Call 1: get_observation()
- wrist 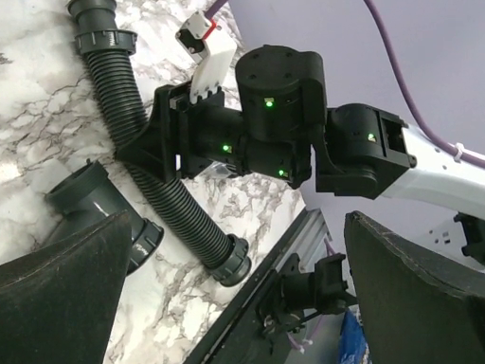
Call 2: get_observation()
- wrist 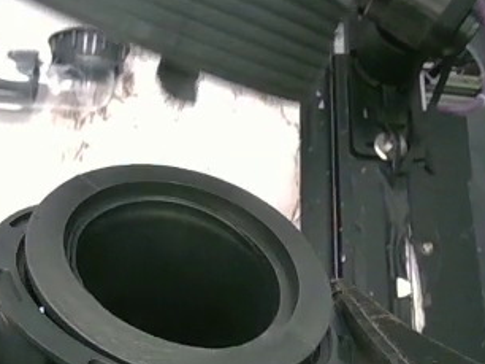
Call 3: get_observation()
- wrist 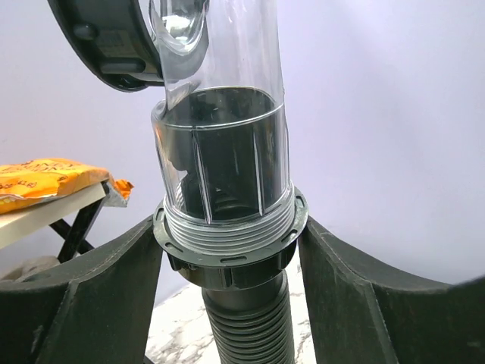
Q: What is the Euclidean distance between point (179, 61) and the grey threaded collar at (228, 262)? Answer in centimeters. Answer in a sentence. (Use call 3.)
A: In the real scene, point (179, 61) and the grey threaded collar at (228, 262) are separated by 6.5 centimeters, point to point.
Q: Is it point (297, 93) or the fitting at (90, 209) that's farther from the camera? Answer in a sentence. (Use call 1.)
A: In terms of distance to the camera, between point (297, 93) and the fitting at (90, 209) the larger belongs to the fitting at (90, 209).
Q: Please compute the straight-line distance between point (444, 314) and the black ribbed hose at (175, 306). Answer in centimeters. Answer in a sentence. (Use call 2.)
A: The black ribbed hose at (175, 306) lies at a distance from point (444, 314) of about 43.6 centimeters.
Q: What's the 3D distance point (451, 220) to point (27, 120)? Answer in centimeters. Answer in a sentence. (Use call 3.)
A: distance from point (451, 220) to point (27, 120) is roughly 95.9 centimeters
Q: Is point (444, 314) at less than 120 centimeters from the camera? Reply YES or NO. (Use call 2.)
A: YES
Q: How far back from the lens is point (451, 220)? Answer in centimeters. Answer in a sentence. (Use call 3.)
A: From where the picture was taken, point (451, 220) is about 71.4 centimeters away.
